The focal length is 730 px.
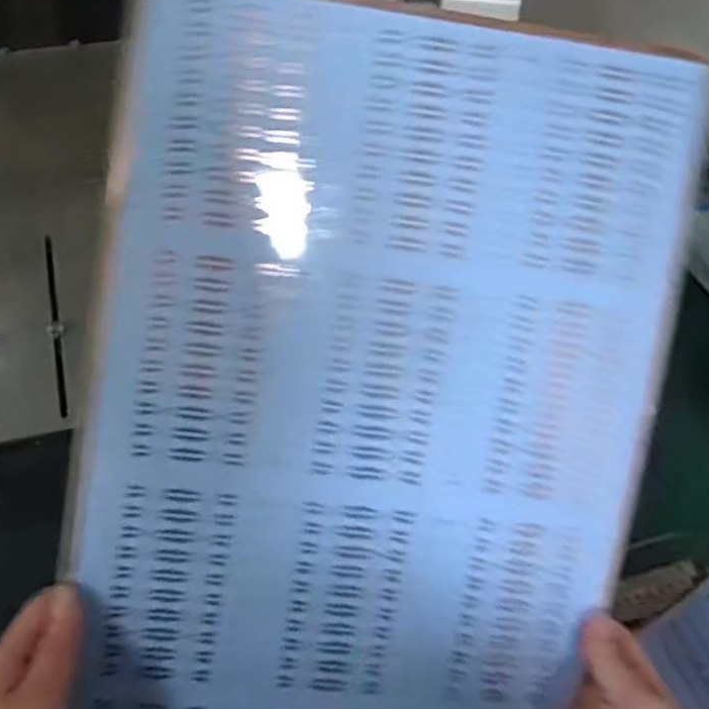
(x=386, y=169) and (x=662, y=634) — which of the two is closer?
(x=386, y=169)

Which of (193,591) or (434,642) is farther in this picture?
(434,642)

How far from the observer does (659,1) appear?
184.1 cm

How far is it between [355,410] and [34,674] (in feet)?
0.77

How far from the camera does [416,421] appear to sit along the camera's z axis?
0.47 metres

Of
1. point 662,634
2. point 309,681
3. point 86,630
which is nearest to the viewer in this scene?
point 86,630

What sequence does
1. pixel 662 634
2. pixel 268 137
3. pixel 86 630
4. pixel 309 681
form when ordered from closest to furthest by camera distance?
pixel 268 137 < pixel 86 630 < pixel 309 681 < pixel 662 634

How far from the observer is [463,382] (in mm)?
473

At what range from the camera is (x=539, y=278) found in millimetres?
463

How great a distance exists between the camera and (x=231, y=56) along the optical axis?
1.238 feet

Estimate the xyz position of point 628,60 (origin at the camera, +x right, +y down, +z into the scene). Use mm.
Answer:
(158, -176, 438)

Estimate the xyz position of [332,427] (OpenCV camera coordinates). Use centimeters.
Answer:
(-1.7, 4.1, 46.4)

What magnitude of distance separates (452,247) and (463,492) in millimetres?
152

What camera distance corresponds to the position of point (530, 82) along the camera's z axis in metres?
0.42

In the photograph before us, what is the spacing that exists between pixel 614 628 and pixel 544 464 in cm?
12.5

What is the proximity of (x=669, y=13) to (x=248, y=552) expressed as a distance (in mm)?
1876

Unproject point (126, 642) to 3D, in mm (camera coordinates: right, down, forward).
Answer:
(-145, 174, 473)

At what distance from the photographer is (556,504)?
20.25 inches

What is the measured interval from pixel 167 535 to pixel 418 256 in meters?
0.23

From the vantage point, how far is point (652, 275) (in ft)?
1.58

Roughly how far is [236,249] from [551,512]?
0.26 meters

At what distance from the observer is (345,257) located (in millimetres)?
437

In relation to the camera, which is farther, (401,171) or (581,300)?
(581,300)
